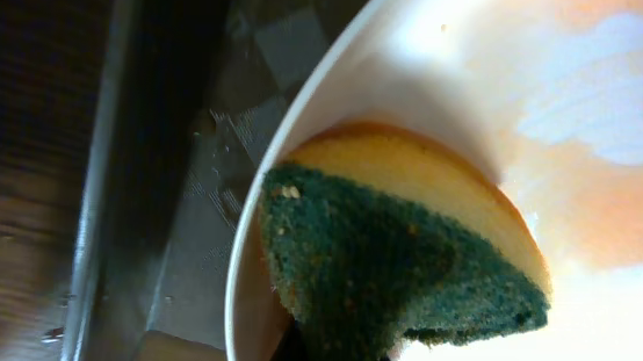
In this image, the depth of the surface at (206, 175) is roughly 82 millimetres.
Of the surface at (164, 279) and the surface at (87, 63), the one in front from the camera's view is the surface at (87, 63).
For the surface at (29, 351) versus the surface at (36, 53), the deeper object is the surface at (29, 351).
The real-world distance between the surface at (601, 70) and the surface at (206, 175) is approximately 81 millimetres.
The distance from the camera to the surface at (371, 22) is 65 millimetres.
Measured from the camera, the surface at (601, 70) is 69 millimetres away.
The direct distance between the surface at (87, 63) and the surface at (164, 279) works out to 50 millimetres.
